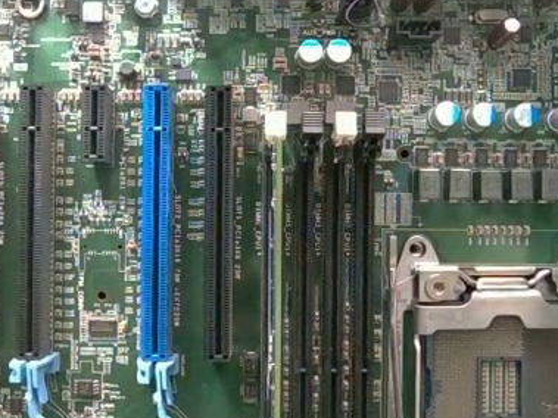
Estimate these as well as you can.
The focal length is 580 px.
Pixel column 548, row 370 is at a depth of 8 inches.
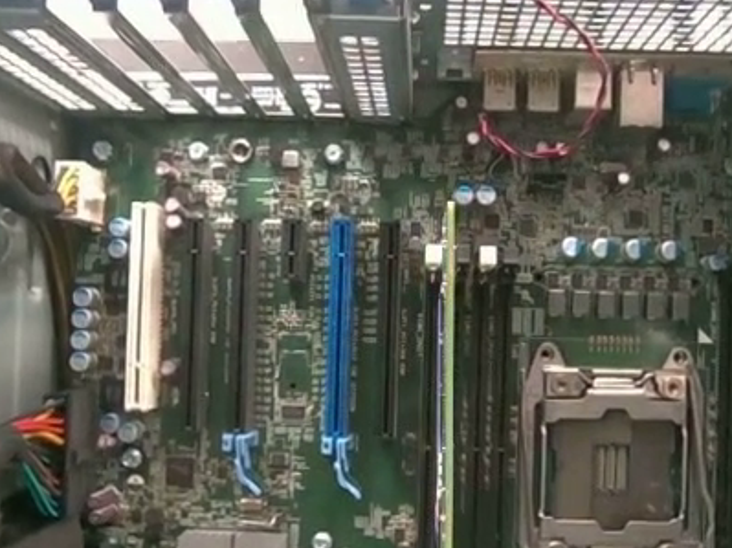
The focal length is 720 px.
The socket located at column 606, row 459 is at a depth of 12 inches.
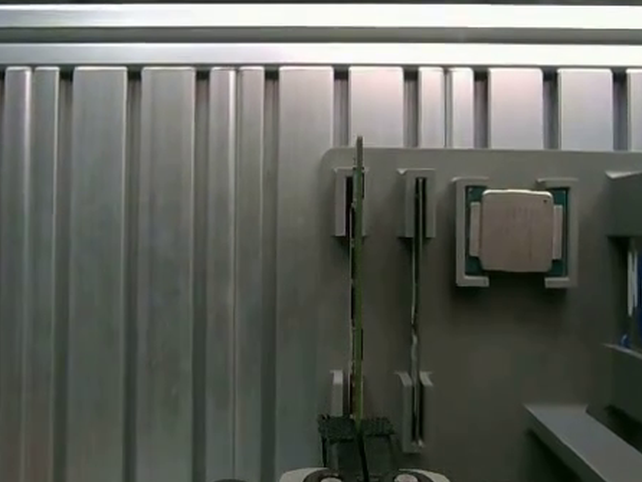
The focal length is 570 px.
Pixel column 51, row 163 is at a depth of 13 inches.
